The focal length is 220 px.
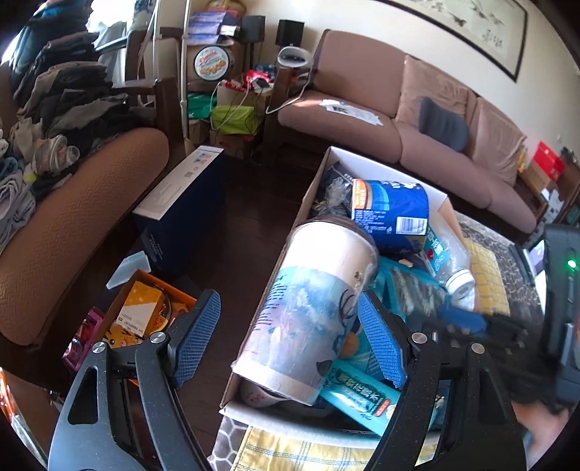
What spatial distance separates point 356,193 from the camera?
26.0 centimetres

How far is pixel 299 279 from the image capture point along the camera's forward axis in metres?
0.138

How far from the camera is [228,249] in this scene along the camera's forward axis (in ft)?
2.708

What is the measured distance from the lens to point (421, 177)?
3.039ft

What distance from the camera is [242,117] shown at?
3.293 ft

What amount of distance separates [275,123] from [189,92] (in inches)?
29.62

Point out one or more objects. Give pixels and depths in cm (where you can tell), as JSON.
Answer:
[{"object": "dark box", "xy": [178, 202], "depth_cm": 57.0}, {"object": "orange tray", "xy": [144, 308], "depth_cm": 49.6}, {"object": "round tin", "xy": [213, 65], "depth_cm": 104.0}, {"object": "grey cushion", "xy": [442, 123], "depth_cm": 98.1}, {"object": "pink sofa", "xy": [416, 133], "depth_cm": 100.4}, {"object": "brown armchair", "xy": [73, 225]}]

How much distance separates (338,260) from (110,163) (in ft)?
1.881

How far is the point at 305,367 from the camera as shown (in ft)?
0.349

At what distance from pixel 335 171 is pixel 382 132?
72.6 centimetres

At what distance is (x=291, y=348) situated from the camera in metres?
0.111

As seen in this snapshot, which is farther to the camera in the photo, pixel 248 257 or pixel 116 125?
pixel 248 257

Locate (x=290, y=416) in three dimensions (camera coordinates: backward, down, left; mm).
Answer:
(-158, 171, -3)

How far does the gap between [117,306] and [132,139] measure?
1.574 feet

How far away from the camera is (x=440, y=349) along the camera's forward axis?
0.062 metres

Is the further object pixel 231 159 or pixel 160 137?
pixel 231 159

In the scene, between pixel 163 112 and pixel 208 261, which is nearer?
pixel 163 112

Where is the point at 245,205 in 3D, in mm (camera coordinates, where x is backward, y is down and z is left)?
(-997, -124, 189)
